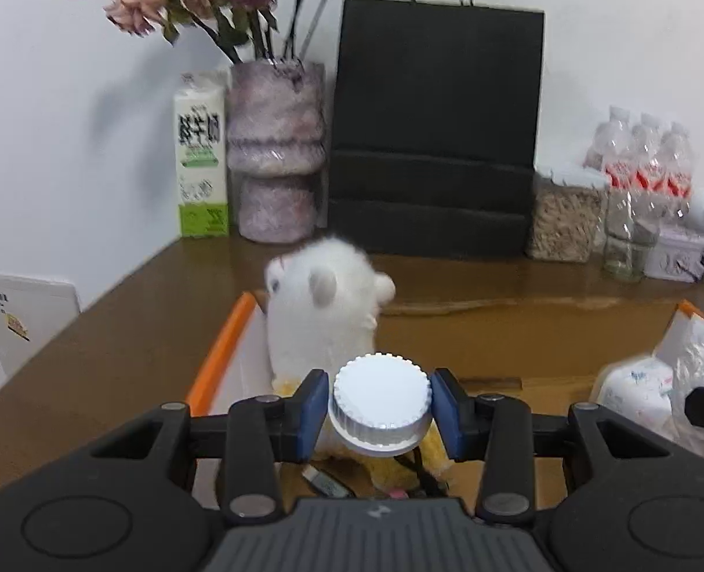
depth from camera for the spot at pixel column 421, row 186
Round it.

roughly 0.52 m

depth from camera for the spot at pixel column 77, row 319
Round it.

roughly 0.37 m

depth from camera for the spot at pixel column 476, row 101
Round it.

roughly 0.47 m

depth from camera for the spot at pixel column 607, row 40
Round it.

roughly 0.49 m

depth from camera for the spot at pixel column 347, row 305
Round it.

roughly 0.20 m

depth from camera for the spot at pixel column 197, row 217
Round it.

roughly 0.58 m

